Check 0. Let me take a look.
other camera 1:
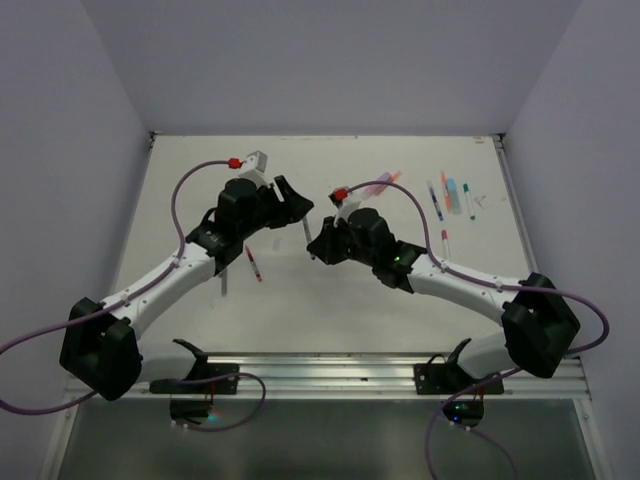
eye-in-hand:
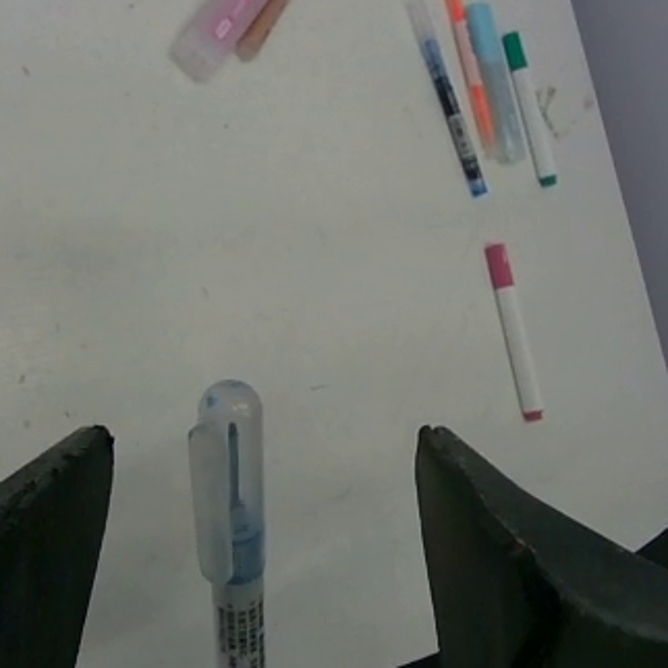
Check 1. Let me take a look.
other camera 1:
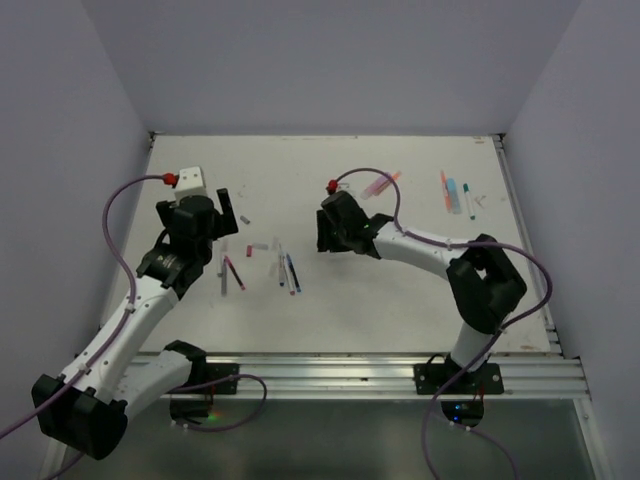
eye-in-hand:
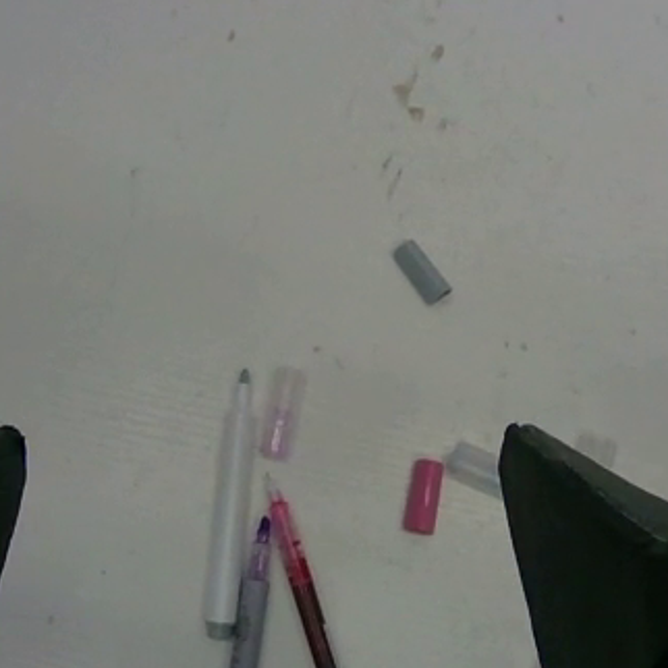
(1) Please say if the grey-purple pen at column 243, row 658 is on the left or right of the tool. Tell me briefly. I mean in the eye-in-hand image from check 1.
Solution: Left, that's it.
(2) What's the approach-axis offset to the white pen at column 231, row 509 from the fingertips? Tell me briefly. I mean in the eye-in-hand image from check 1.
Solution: 0.081 meters.
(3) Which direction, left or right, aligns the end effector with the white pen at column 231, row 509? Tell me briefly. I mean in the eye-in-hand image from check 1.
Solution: I'd say left.
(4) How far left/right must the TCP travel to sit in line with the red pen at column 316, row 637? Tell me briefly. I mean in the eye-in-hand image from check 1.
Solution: 0.008 meters to the right to line up with the red pen at column 316, row 637.
